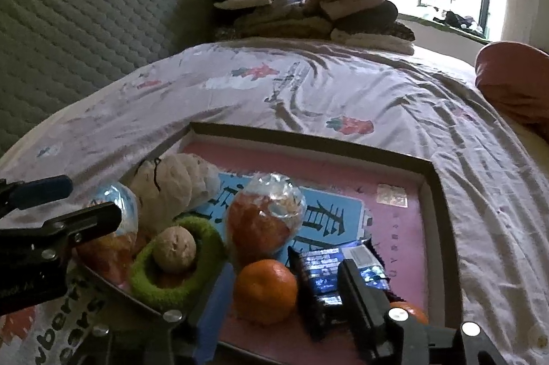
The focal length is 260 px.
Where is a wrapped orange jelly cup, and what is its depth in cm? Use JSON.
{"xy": [265, 217], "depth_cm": 15.9}
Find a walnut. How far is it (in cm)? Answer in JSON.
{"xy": [175, 258], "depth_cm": 15.8}
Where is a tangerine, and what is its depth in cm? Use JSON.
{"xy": [265, 291], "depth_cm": 13.7}
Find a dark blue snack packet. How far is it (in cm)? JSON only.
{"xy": [323, 283], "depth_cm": 14.1}
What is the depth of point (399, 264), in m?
0.18
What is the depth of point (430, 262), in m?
0.18
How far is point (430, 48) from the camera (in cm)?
198.9
